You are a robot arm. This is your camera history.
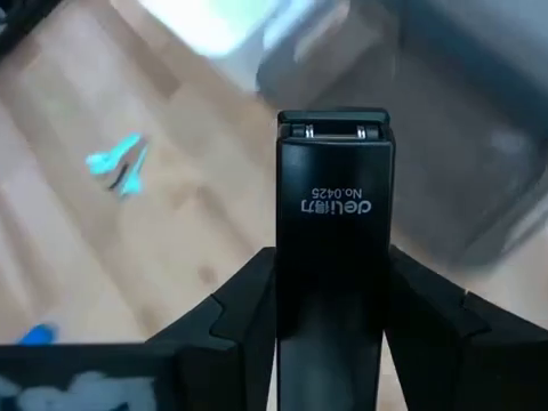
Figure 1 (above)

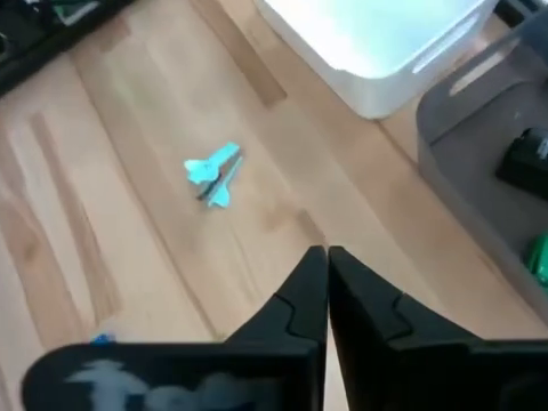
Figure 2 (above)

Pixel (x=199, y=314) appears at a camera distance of 0.311 m.
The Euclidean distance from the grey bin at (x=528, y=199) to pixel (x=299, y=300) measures 0.269 m.
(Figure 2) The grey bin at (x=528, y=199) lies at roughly 0.265 m from the camera.
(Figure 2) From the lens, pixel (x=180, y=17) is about 0.389 m away.
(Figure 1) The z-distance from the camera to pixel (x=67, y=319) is 0.356 m.
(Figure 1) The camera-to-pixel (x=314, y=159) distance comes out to 0.084 m.
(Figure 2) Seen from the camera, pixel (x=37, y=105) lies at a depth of 0.409 m.
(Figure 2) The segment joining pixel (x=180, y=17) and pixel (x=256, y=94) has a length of 0.128 m.
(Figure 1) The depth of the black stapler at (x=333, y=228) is 0.086 m.
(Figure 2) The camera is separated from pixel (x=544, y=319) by 0.242 m.
